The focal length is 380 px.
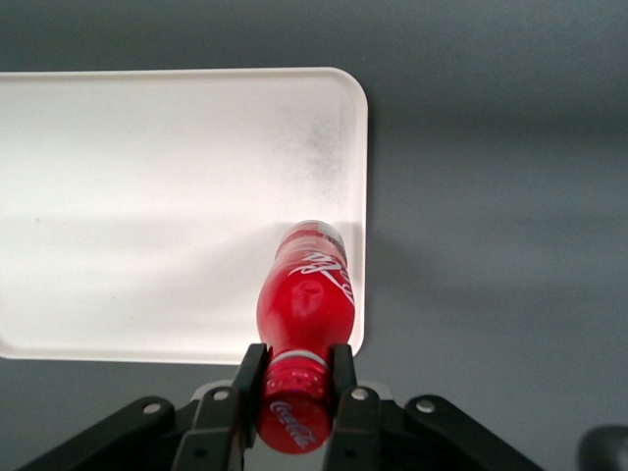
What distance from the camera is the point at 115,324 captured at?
36.5 cm

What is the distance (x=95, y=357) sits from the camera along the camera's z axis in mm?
372

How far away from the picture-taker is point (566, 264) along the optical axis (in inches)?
13.38

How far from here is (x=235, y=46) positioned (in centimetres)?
31.4

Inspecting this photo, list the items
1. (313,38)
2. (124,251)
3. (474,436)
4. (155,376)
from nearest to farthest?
(474,436) < (313,38) < (124,251) < (155,376)

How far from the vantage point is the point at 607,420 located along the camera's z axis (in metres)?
0.37

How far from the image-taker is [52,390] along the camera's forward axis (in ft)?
1.26

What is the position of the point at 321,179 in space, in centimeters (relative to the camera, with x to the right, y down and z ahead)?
(0.2, -5.0, 33.1)

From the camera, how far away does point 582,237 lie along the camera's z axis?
1.098ft

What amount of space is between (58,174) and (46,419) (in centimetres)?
25.7

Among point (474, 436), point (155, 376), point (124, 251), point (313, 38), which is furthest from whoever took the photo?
point (155, 376)

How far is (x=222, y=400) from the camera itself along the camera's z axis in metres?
0.11

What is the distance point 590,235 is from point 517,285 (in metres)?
0.08

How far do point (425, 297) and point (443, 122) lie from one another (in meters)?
0.16

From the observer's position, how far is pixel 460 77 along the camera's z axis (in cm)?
31.3

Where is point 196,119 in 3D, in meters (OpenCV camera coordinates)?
(-0.105, -0.101, 0.326)

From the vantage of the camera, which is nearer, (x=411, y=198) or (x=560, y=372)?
(x=411, y=198)

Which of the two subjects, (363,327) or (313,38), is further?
(363,327)

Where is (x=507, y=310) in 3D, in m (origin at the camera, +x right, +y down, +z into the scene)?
(0.176, 0.070, 0.350)

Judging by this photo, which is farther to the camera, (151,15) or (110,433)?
(151,15)

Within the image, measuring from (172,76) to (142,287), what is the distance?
7.60 inches

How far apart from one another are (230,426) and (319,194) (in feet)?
0.83

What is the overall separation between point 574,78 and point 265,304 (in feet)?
1.03
